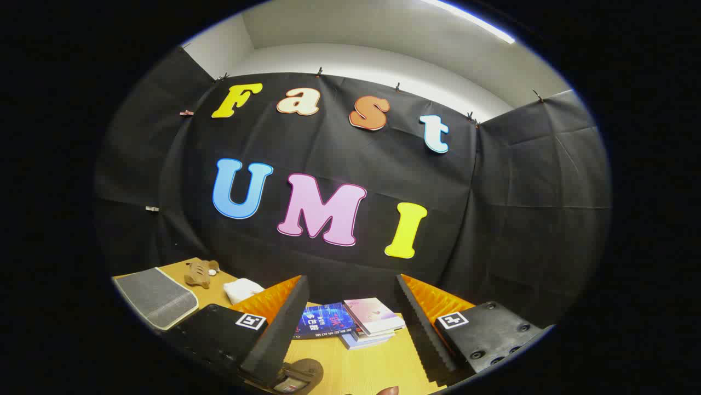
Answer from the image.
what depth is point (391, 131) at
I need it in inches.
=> 33.0 inches
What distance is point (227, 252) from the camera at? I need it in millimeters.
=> 724 millimeters
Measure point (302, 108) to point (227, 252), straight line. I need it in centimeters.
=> 93.9 centimeters
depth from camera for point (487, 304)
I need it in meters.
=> 0.065 meters
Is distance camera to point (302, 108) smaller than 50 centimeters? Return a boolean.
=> False
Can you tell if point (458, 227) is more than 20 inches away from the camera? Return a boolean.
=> True
